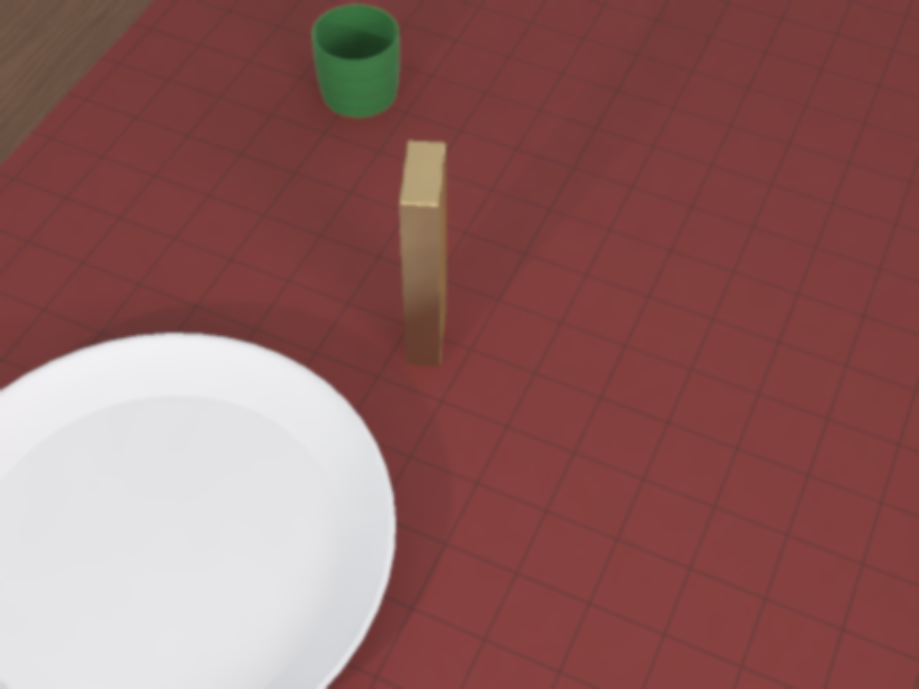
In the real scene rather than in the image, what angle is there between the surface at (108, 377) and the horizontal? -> About 32°.
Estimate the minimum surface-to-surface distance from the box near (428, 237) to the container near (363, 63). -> About 179 millimetres.
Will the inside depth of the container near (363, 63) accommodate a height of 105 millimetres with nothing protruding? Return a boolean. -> False
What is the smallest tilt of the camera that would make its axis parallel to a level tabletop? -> About 53°.
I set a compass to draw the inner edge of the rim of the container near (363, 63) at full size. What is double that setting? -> About 59 millimetres.
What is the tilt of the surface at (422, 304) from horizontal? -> About 90°.
